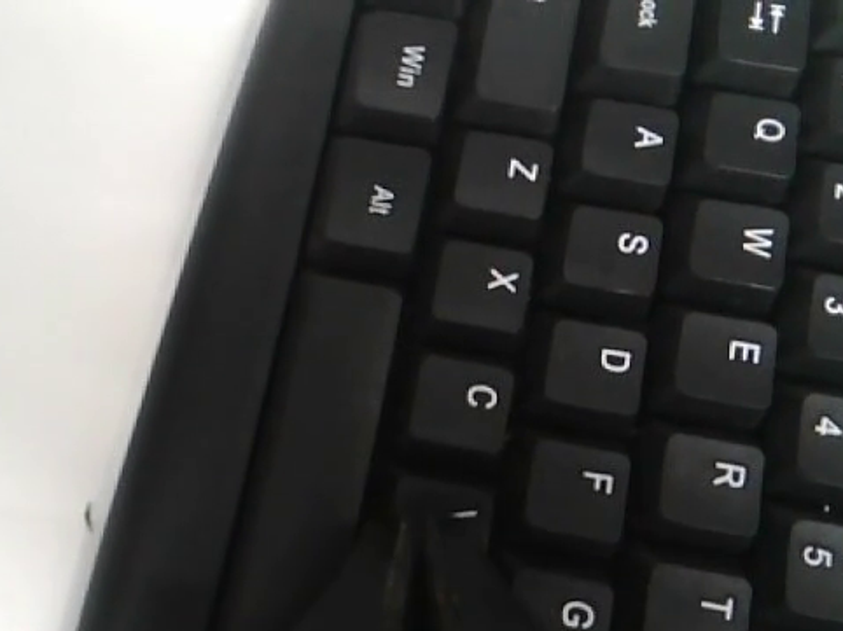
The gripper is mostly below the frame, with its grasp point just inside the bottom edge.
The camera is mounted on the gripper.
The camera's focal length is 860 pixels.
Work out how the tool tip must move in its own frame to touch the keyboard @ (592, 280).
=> 1.1 inches to the right, 1.6 inches up, 1.2 inches forward
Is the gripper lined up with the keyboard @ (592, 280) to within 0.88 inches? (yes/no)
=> No
